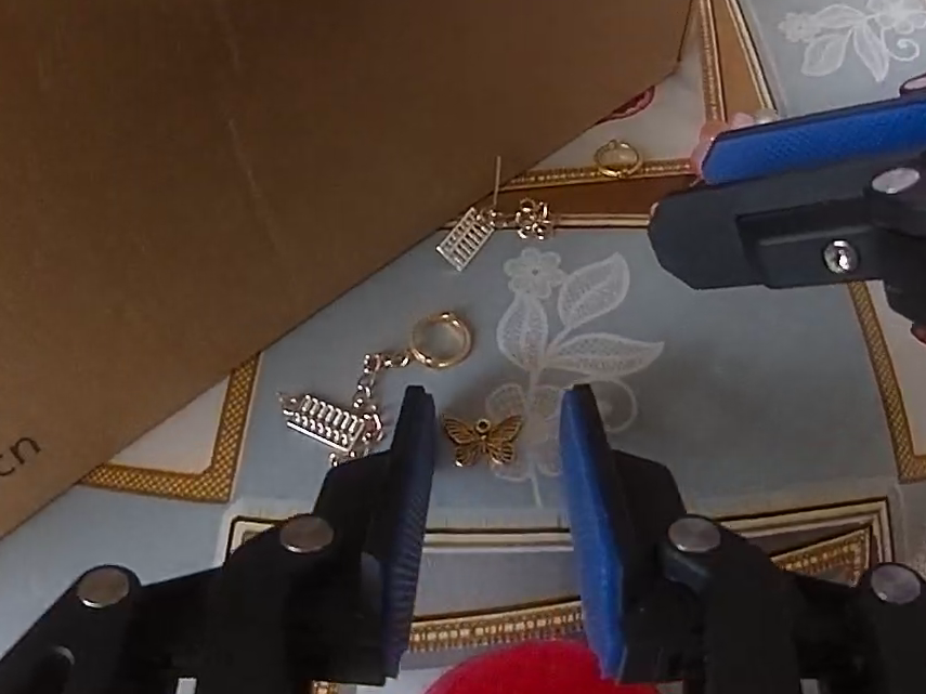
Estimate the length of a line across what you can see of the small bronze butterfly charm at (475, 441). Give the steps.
Physical span ≈ 1.2 cm
Opposite edges: (451, 443), (517, 439)
Apparent span = √((517 - 451)² + (443 - 439)²) = 66 px
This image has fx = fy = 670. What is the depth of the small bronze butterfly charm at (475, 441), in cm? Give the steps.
Distance from the camera = focal length · physical span / apparent span = 670 · 1.2 / 66 = 12.2 cm
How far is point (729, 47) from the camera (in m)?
0.189
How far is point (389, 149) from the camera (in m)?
0.121
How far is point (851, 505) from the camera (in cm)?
10.7
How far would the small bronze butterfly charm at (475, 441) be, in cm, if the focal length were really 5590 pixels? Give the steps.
Distance from the camera = focal length · physical span / apparent span = 5590 · 1.2 / 66 = 101.6 cm
